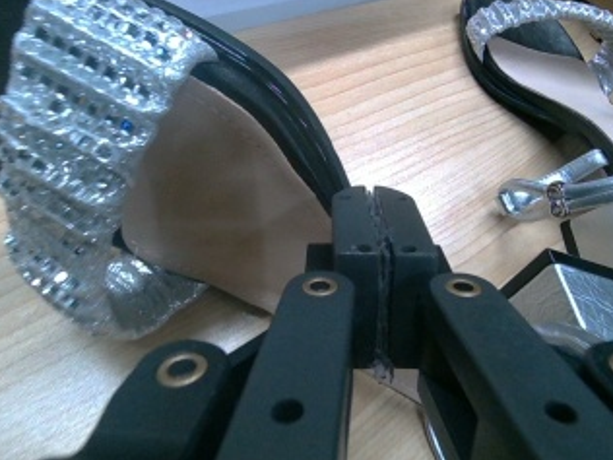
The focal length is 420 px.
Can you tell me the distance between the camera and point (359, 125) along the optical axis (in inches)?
8.70

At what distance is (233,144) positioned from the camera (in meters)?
0.105

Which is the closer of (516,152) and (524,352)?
(524,352)

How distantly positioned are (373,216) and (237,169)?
37 millimetres

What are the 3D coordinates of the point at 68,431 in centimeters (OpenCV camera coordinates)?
(-7.1, 6.1, 13.2)

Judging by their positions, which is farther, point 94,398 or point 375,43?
point 375,43

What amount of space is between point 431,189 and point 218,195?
0.126 m

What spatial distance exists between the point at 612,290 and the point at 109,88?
0.148 metres

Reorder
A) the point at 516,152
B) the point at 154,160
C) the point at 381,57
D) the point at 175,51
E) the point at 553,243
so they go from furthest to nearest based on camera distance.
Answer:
1. the point at 381,57
2. the point at 516,152
3. the point at 553,243
4. the point at 154,160
5. the point at 175,51

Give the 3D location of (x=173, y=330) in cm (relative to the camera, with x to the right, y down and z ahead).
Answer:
(-4.6, 3.5, 15.1)

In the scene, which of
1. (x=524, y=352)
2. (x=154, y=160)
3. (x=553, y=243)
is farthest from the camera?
(x=553, y=243)

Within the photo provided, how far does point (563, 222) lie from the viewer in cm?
20.8

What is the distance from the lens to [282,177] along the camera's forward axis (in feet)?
0.353

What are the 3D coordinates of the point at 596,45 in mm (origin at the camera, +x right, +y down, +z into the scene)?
(234, -149, 318)

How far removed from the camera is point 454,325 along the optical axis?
2.57 inches

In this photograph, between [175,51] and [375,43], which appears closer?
[175,51]

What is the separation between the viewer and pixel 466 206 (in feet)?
0.675

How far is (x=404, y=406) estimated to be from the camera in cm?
15.1

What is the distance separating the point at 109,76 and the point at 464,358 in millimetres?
82

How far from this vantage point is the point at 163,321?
5.68 inches

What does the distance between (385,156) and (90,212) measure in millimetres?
153

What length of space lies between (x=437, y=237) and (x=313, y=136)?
4.33 inches

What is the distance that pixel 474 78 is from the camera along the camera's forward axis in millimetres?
263
